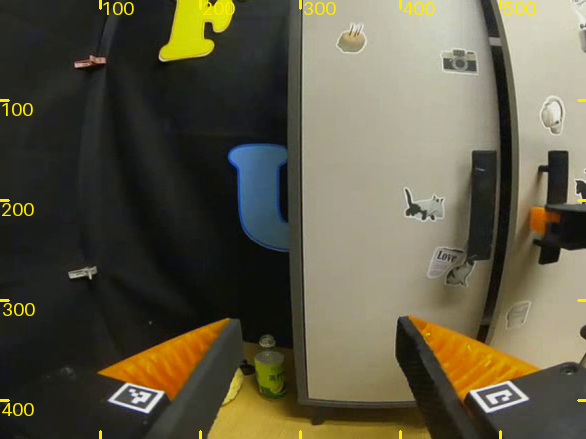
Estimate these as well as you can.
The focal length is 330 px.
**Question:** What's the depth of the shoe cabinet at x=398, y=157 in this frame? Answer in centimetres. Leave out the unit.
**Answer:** 36.8

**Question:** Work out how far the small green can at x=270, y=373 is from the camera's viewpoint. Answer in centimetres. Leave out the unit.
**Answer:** 62.1

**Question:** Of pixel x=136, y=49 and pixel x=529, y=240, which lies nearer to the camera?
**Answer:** pixel x=529, y=240

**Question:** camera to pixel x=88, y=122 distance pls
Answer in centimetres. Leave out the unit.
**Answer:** 81.9

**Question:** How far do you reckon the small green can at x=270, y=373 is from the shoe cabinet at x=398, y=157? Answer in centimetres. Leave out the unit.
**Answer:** 55.8

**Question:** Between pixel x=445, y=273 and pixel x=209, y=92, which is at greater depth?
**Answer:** pixel x=209, y=92

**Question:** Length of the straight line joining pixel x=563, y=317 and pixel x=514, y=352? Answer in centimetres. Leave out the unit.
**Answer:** 9.9

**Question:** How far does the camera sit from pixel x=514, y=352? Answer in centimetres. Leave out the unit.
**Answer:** 37.5

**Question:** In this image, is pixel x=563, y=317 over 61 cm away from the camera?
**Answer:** No.

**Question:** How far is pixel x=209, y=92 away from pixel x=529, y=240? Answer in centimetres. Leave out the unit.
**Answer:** 83.3

